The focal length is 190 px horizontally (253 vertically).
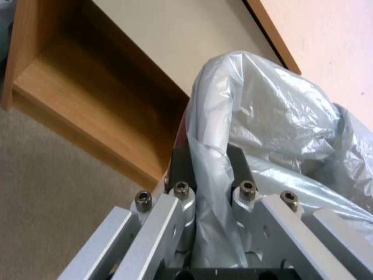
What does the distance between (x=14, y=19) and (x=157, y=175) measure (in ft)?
1.165

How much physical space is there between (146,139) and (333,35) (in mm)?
665

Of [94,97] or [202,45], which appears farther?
[94,97]

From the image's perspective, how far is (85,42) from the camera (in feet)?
1.685

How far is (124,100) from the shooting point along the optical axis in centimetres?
53.3

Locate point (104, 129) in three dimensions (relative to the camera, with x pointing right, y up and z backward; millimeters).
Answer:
(-193, 15, -446)

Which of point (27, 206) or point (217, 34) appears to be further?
point (27, 206)

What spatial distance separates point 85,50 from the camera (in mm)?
500

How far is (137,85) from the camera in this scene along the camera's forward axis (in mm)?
593

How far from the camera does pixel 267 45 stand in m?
0.292

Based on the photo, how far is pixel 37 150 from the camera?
1.286ft

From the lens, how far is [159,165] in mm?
525

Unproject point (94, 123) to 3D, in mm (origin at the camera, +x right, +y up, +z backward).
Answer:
(-210, 27, -435)

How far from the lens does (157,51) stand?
30.9 cm

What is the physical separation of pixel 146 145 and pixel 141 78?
0.196 meters

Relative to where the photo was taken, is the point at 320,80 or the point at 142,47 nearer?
the point at 142,47

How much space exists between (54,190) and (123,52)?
0.369 m

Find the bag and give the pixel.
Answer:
[211, 182]
